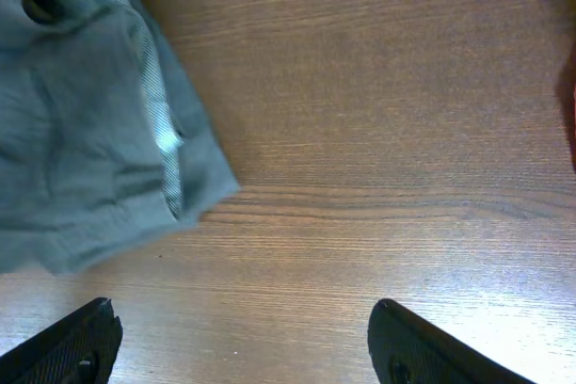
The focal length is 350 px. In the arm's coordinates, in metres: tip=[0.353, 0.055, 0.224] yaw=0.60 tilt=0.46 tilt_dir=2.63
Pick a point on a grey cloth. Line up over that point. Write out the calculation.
Grey cloth: pixel (59, 197)
Going straight down, the gripper lands at: (296, 223)
Offset right in the picture ≈ -0.248 m
Offset up in the picture ≈ 0.020 m
Picture right, in the arm's axes = (cos(yaw), sin(yaw)) = (cos(0.60), sin(0.60)) = (0.825, 0.565)
Picture up, in the arm's axes = (-sin(yaw), cos(yaw)) = (-0.565, 0.825)
Move = offset right × picture right + offset up × picture up = -0.248 × (0.825, 0.565) + 0.020 × (-0.565, 0.825) = (-0.216, -0.124) m
Goal = tip + move = (0.353, 0.055) + (-0.216, -0.124) = (0.137, -0.069) m
Length of the move = √((-0.216)² + (-0.124)²) = 0.249 m
Lined up to begin with (within 0.02 m)? 0.249 ≥ 0.02, so no
